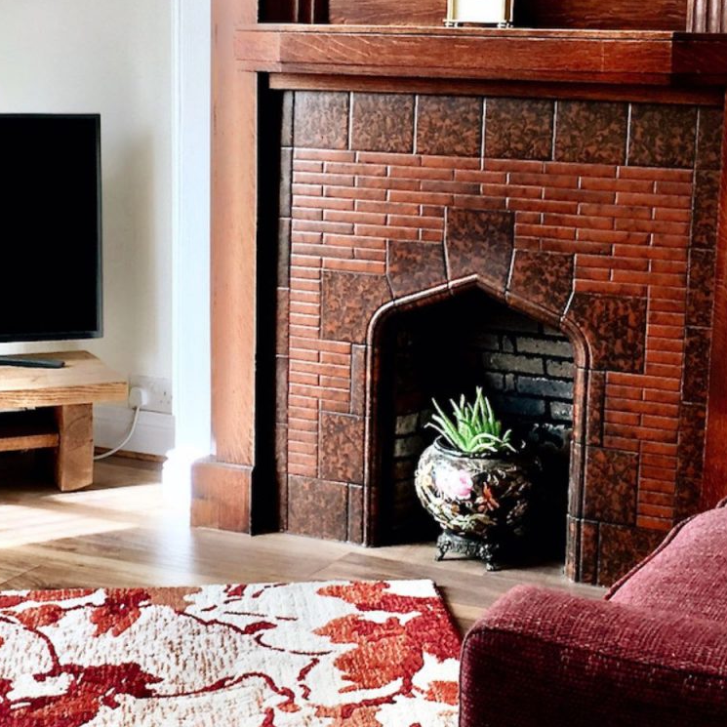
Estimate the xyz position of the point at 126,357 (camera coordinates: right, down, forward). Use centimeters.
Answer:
(-74, -2, 442)

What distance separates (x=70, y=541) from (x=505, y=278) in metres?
1.29

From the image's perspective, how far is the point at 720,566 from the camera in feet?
6.05

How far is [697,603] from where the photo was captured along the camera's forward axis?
171 cm

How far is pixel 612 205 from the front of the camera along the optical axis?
3180 mm

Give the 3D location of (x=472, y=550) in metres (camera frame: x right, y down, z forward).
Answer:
(0.27, 0.46, 3.49)

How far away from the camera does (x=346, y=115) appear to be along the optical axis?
3430mm

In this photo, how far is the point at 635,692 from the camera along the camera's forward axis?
4.04ft

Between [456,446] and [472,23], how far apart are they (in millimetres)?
1012

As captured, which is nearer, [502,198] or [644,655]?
[644,655]

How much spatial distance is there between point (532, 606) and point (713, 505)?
1981mm

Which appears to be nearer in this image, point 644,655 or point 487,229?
point 644,655

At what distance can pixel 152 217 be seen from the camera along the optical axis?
4.27 meters

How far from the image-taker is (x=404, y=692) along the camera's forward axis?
105 inches

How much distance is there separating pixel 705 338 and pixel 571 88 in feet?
2.08

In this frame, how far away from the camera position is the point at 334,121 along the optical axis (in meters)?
3.45

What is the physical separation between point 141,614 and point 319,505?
74cm

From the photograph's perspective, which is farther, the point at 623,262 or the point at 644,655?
the point at 623,262

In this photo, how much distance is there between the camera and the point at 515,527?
3.42 m

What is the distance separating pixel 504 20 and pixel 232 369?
1.12 metres

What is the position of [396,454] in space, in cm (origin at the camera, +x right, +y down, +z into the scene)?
(9, 24, 366)
